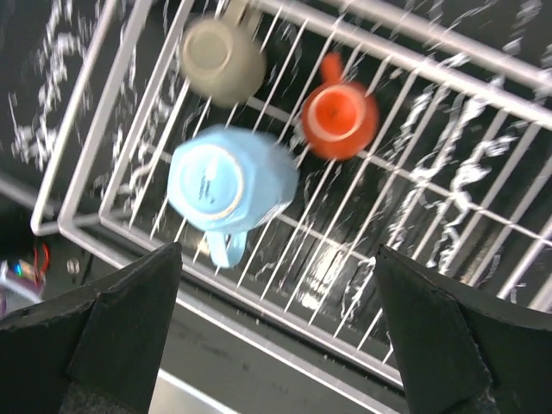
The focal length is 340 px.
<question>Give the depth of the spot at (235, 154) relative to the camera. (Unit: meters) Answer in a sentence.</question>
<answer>The spot at (235, 154) is at a depth of 0.206m.</answer>
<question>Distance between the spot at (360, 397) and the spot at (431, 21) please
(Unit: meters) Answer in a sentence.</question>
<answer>The straight-line distance between the spot at (360, 397) and the spot at (431, 21) is 0.338m.</answer>
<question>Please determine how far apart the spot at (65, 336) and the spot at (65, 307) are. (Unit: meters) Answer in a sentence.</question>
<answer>The 3D distance between the spot at (65, 336) and the spot at (65, 307) comes to 0.014m.</answer>
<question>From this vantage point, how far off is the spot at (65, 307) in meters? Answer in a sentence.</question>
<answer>From the lens, the spot at (65, 307) is about 0.082m away.</answer>
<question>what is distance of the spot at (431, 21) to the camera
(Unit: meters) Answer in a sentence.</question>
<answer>Measured from the camera, the spot at (431, 21) is 0.313m away.</answer>
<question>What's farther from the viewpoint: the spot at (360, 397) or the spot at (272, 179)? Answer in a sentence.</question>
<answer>Between the spot at (360, 397) and the spot at (272, 179), the greater distance from the camera belongs to the spot at (360, 397).</answer>
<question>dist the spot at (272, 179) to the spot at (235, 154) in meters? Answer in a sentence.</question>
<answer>Taking depth into account, the spot at (272, 179) and the spot at (235, 154) are 0.033m apart.</answer>
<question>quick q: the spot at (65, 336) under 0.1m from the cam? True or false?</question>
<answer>True</answer>
